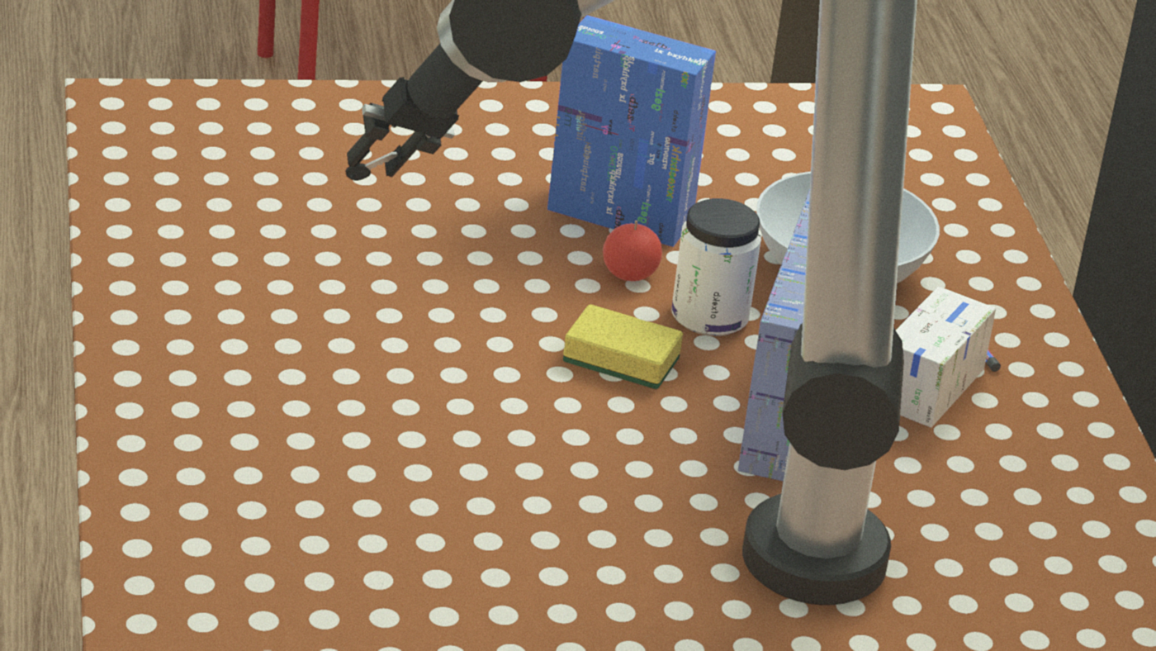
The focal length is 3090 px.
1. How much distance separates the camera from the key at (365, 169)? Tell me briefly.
Somewhere near 2.68 m.
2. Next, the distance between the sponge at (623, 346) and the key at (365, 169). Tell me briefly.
About 0.47 m.
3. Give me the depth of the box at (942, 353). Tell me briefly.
Roughly 3.02 m from the viewpoint.
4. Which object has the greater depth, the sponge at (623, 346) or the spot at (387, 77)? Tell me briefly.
My answer is the spot at (387, 77).
